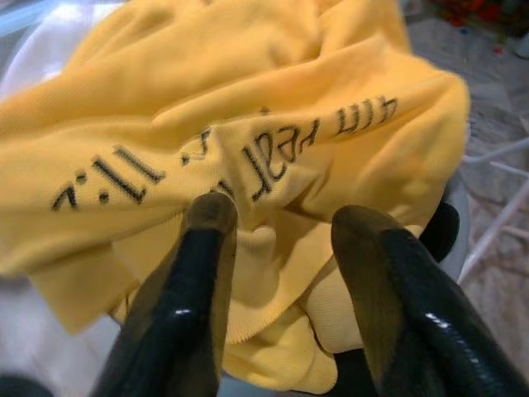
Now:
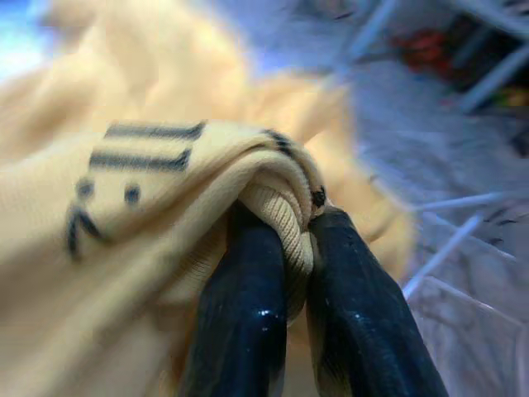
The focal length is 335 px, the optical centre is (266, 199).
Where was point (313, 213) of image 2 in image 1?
moved
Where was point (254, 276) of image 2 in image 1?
on the gripper
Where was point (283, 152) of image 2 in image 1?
moved
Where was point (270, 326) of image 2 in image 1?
on the gripper
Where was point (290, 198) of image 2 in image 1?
out of view
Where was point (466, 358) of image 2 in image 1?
out of view
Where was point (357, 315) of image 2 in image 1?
on the gripper
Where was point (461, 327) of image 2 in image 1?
out of view
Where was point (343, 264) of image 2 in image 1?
on the gripper
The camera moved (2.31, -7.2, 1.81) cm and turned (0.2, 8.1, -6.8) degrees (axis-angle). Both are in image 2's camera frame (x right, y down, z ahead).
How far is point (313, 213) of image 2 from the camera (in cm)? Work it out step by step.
Same point in image 1: it moved, so can't triangulate
Estimated depth ≈ 7.6 cm
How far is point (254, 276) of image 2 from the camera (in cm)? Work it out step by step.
Same point in image 1: it moves with the camera, so can't triangulate
Estimated depth ≈ 6.1 cm
